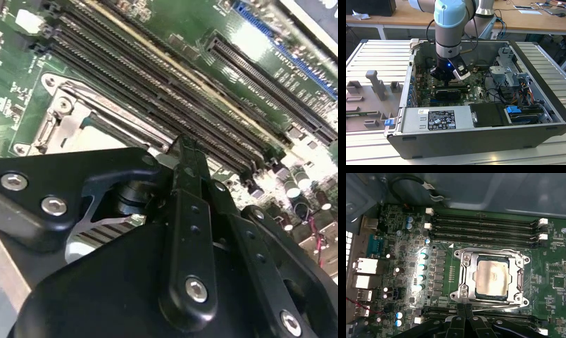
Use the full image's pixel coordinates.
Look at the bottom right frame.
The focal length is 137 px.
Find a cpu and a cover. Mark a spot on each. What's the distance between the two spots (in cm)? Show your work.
Cpu: at (492, 277), depth ≈ 17.3 cm
Cover: at (466, 273), depth ≈ 17.6 cm
Offset in the image plane ≈ 3.3 cm
Depth offset = 17.6 - 17.3 = 0.3 cm
Distance = √(offset in the image plane² + depth offset²) = √(3.3² + 0.3²) = 3.3 cm
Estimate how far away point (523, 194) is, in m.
0.148
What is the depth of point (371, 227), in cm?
16.1
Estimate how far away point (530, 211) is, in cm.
18.3
